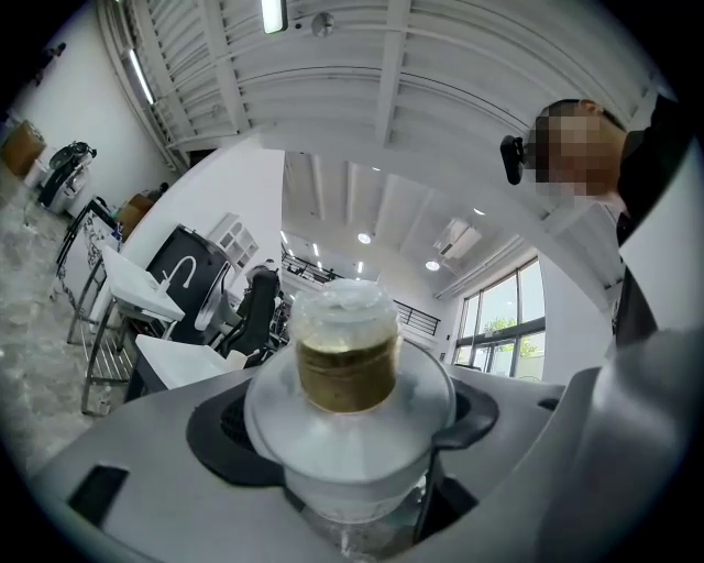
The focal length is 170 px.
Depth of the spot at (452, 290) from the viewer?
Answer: about 619.5cm
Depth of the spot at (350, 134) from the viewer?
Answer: about 129.4cm
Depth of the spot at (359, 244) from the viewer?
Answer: about 789.3cm
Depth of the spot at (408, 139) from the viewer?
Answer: about 121.2cm
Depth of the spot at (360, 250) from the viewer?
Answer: about 788.6cm
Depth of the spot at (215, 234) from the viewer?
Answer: about 222.4cm
